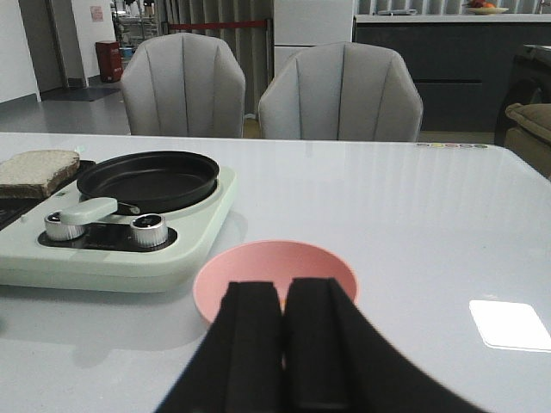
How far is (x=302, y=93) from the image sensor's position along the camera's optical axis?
4.339 ft

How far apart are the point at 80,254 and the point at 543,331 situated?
41.1 cm

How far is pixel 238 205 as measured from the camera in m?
0.609

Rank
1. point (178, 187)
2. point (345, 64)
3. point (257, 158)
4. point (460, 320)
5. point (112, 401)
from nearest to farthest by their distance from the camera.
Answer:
point (112, 401) → point (460, 320) → point (178, 187) → point (257, 158) → point (345, 64)

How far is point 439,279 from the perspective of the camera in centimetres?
44.0

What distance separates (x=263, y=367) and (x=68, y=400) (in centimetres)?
29.7

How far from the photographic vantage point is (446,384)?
318 mm

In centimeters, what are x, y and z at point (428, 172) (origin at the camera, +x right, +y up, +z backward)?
(26.4, 4.1, -72.4)

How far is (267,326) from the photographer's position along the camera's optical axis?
0.093m

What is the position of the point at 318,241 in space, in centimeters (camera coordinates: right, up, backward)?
(5.5, -5.4, -51.4)

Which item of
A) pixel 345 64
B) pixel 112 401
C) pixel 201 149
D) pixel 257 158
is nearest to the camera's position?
pixel 112 401

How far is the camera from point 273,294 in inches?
4.21

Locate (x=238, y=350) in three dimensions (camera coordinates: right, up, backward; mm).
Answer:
(-7, -31, -84)

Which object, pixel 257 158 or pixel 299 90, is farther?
pixel 299 90

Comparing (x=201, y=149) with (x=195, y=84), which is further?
(x=195, y=84)

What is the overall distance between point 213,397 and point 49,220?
1.257ft

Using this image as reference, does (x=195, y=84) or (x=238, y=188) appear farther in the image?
(x=195, y=84)

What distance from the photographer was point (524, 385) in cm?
31.5

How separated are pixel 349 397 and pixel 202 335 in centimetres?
31.4

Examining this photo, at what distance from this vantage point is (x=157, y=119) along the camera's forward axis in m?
1.768

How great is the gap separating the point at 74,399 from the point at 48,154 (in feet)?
1.263

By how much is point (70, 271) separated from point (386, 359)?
1.201 feet

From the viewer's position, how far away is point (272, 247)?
1.289ft
